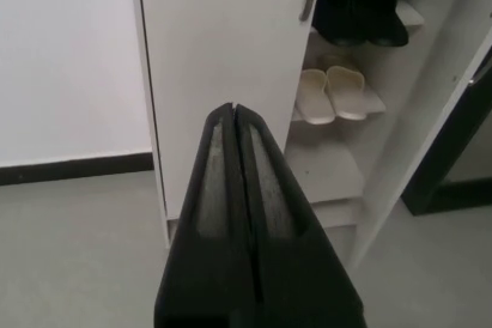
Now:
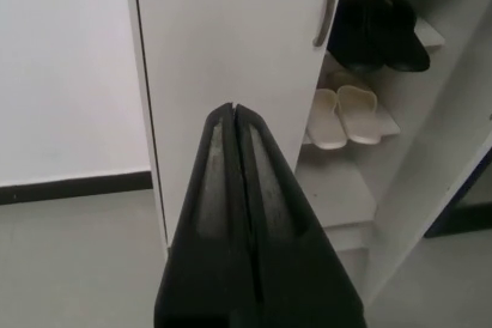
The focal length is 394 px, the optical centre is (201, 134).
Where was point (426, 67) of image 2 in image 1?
[405, 42]
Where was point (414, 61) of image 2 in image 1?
[394, 37]
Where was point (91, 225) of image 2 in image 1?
[94, 203]
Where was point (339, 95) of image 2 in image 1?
[328, 75]
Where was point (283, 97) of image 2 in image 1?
[272, 70]
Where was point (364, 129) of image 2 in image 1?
[351, 106]
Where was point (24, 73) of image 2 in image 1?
[32, 55]
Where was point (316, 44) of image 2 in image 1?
[301, 19]
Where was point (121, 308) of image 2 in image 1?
[123, 278]
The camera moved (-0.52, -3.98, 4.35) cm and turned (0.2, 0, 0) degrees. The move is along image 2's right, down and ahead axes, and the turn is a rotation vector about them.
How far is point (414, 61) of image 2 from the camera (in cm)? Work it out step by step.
Same point in image 1: (394, 37)
Lens distortion: small
With the camera's turn undone = (394, 37) rotated by (-0.2, 0, 0) degrees = (394, 38)
Shift in y = 38 - 61 = -23 px
Pixels from centre = 38 - 134 = -96 px
Depth = (focal length * move down - pixels from centre * move ahead) / shift = (394 * (-3.98) - (-96) * 4.35) / (-23) = (-1568.12 - (-417.6)) / (-23) = -1150.52 / (-23) = 50.0 cm
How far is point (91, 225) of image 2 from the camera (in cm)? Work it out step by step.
Same point in image 1: (94, 203)
Lens distortion: small
With the camera's turn undone = (94, 203) rotated by (-0.2, 0, 0) degrees = (94, 204)
Shift in y = 204 - 225 = -21 px
Pixels from centre = 204 - 134 = 70 px
Depth = (focal length * move down - pixels from centre * move ahead) / shift = (394 * (-3.98) - 70 * 4.35) / (-21) = (-1568.12 - 304.5) / (-21) = -1872.62 / (-21) = 89.2 cm
